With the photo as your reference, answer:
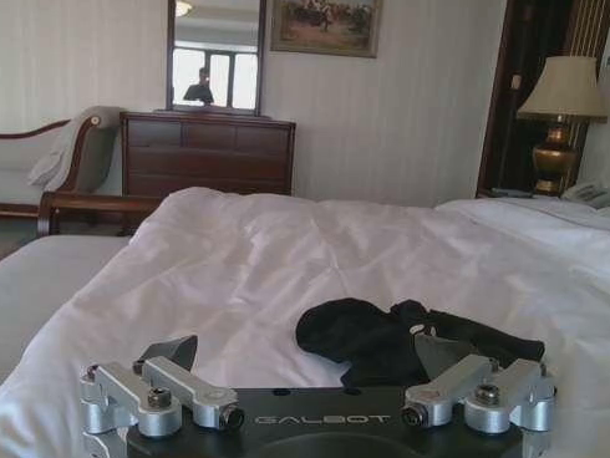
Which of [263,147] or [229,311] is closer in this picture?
[229,311]

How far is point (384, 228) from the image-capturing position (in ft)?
4.788

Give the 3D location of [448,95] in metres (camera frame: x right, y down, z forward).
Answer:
(1.113, -1.039, 3.865)

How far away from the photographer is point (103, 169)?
10.991 ft

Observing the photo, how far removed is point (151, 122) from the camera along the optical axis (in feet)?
10.460

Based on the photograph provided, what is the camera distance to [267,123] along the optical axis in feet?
10.753

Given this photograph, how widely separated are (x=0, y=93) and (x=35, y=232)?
1.106 meters

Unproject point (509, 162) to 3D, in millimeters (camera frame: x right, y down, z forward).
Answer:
(1555, -507, 3805)

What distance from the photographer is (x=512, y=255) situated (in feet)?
4.075

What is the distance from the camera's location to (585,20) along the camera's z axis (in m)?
2.832

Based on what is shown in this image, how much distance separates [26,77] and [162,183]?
4.395 ft

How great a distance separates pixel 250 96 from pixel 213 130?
1.884 feet

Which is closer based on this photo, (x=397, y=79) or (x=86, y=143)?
(x=86, y=143)

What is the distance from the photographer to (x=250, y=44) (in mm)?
3572

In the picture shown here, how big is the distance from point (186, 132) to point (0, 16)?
1617 mm

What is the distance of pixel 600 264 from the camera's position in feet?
4.010

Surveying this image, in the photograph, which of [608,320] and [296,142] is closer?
[608,320]

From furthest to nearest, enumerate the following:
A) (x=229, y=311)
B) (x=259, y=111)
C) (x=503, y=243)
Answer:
1. (x=259, y=111)
2. (x=503, y=243)
3. (x=229, y=311)

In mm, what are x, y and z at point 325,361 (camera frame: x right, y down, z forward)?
(27, 175, 648)

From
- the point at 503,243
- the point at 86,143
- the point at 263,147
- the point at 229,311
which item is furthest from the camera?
the point at 263,147

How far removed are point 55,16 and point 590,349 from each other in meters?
3.828

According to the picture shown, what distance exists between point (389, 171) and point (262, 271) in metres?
3.096

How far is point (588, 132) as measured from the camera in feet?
9.117
